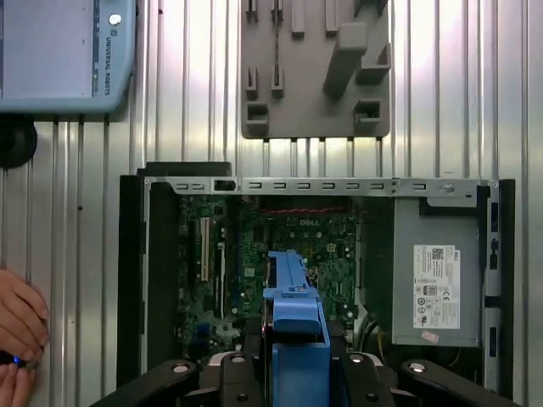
(1) How long is it, the power supply at (436, 272)? I need it in cm. Roughly is fine. Use a full sentence.
Solution: The estimate for the length of the power supply at (436, 272) is 12 cm.
(2) How far is the power supply at (436, 272) from where the picture was taken? I need it in cm. Roughly is fine. Use a full sentence.
Solution: The distance between the camera and the power supply at (436, 272) comes out to 31 cm.
(3) For the power supply at (436, 272), is its width over 19 cm?
Solution: No
